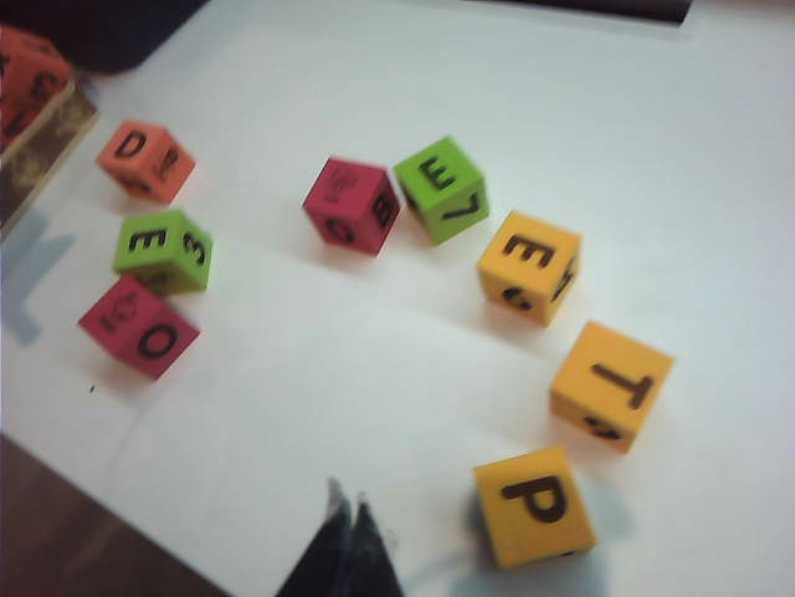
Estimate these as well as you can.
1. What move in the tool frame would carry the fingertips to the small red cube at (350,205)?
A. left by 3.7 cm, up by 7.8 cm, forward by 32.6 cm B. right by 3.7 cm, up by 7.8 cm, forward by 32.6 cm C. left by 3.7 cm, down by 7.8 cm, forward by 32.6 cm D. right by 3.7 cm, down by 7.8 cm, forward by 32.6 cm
C
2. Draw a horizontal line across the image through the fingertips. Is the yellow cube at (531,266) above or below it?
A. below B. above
B
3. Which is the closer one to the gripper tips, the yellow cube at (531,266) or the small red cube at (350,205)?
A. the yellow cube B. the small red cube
A
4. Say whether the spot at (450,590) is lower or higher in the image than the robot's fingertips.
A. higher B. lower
B
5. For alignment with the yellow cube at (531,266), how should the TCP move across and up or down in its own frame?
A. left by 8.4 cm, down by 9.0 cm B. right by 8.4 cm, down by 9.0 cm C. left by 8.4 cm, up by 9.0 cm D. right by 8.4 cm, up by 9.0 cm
B
